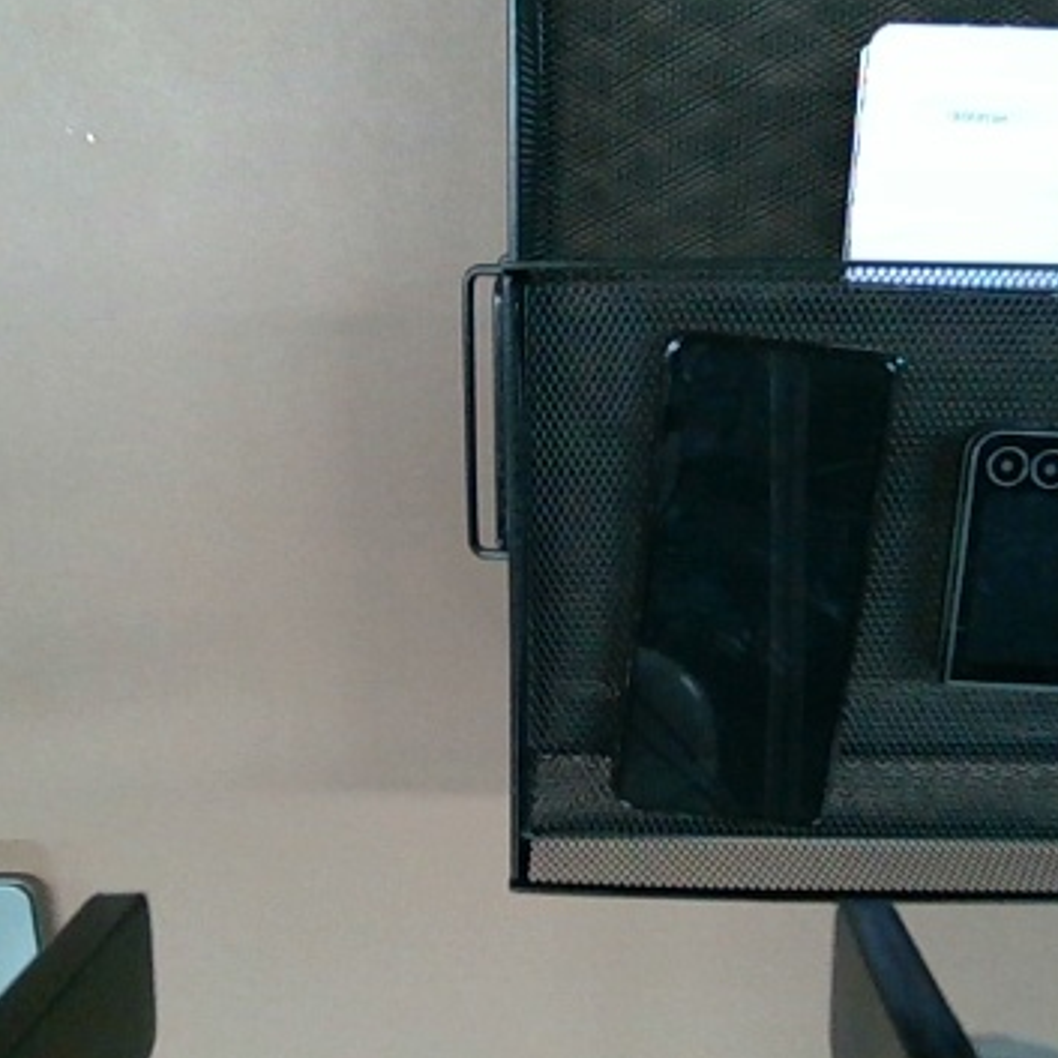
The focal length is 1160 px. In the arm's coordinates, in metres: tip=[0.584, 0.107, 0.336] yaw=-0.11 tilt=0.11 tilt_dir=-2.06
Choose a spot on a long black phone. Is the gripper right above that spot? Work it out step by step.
Long black phone: at (753, 570)
Where the gripper would land: (565, 551)
Error right in the picture ≈ 0.059 m
Error up in the picture ≈ -0.004 m
Picture right, in the arm's axes = (cos(yaw), sin(yaw)) = (cos(-0.11), sin(-0.11)) = (0.994, -0.110)
Picture up, in the arm's axes = (-sin(yaw), cos(yaw)) = (0.110, 0.994)
Move = error right * picture right + error up * picture up = 0.059 * (0.994, -0.110) + (-0.004) * (0.110, 0.994) = (0.058, -0.010) m
Target = tip + move = (0.584, 0.107) + (0.058, -0.010) = (0.642, 0.097) m
Distance to move = sqrt(0.058^2 + (-0.010)^2) = 0.059 m
Lined up (within 0.02 m)? 0.059 >= 0.02, so no
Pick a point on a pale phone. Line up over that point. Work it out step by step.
Pale phone: at (969, 151)
Where the gripper would land: (565, 551)
Error right in the picture ≈ 0.133 m
Error up in the picture ≈ 0.125 m
Picture right, in the arm's axes = (cos(yaw), sin(yaw)) = (cos(-0.11), sin(-0.11)) = (0.994, -0.110)
Picture up, in the arm's axes = (-sin(yaw), cos(yaw)) = (0.110, 0.994)
Move = error right * picture right + error up * picture up = 0.133 * (0.994, -0.110) + 0.125 * (0.110, 0.994) = (0.146, 0.110) m
Target = tip + move = (0.584, 0.107) + (0.146, 0.110) = (0.730, 0.217) m
Distance to move = sqrt(0.146^2 + 0.110^2) = 0.183 m
Lined up already (within 0.02 m)? 0.183 >= 0.02, so no
